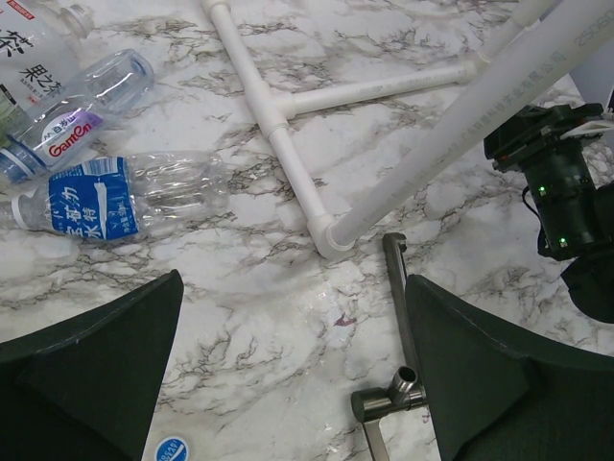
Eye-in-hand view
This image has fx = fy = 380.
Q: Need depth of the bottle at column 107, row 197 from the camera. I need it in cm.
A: 36.0 centimetres from the camera.
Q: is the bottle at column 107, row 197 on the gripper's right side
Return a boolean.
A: false
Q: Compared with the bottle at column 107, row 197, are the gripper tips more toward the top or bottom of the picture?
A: The gripper tips are nearer the bottom of the picture than the bottle at column 107, row 197.
